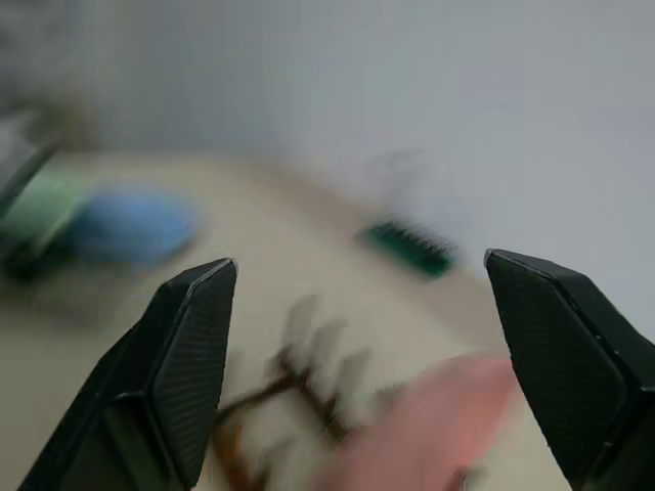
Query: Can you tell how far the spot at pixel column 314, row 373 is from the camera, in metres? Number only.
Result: 0.415
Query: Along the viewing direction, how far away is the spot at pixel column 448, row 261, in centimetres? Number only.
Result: 69.9
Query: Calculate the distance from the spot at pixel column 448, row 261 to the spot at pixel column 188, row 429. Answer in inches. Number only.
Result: 26.6
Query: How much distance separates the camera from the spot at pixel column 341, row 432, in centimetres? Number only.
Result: 35.2
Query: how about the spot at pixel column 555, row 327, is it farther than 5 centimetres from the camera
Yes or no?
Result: yes
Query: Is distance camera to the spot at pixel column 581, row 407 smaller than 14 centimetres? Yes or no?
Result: yes
